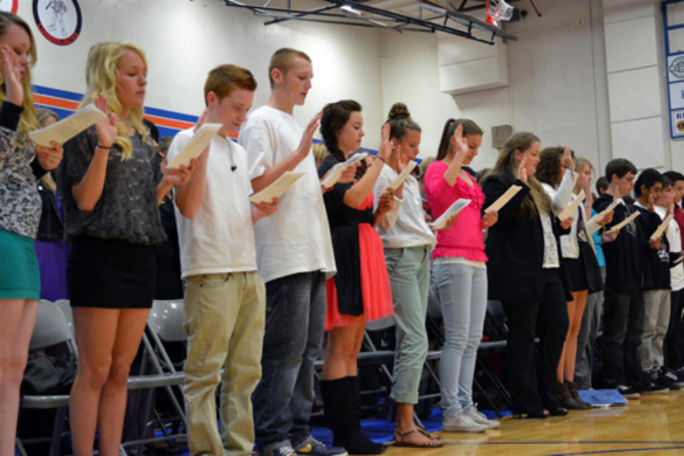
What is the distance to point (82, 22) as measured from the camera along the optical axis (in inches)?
288

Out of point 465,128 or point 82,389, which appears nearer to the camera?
point 82,389

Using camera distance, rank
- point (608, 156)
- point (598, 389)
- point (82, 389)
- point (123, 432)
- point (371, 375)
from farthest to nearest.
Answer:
point (608, 156) > point (598, 389) > point (371, 375) > point (123, 432) > point (82, 389)

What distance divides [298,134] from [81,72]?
196 inches

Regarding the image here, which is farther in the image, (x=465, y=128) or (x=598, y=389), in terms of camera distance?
(x=598, y=389)

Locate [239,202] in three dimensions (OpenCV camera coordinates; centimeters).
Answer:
(-34, -9, 261)

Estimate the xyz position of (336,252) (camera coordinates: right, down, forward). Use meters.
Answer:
(-0.02, 0.10, 3.18)

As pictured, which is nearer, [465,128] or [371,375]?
[465,128]

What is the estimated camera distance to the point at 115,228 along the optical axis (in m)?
2.22

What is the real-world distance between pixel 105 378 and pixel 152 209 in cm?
51

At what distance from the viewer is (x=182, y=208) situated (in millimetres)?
2475

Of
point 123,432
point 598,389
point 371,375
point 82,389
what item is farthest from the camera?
point 598,389

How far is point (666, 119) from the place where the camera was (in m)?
9.55

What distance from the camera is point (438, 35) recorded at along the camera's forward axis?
11.1 m

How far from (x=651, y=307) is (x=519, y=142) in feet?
7.14

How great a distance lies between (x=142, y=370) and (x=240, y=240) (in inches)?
42.5

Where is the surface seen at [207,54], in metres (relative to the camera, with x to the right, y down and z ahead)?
(-1.50, -1.93, 8.70)

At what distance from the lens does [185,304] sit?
99.7 inches

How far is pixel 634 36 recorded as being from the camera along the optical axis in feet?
31.8

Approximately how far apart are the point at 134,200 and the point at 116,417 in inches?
25.0

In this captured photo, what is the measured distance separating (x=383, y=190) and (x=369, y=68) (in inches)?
320

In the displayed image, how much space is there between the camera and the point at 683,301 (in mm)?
6375

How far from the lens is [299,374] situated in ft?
9.58
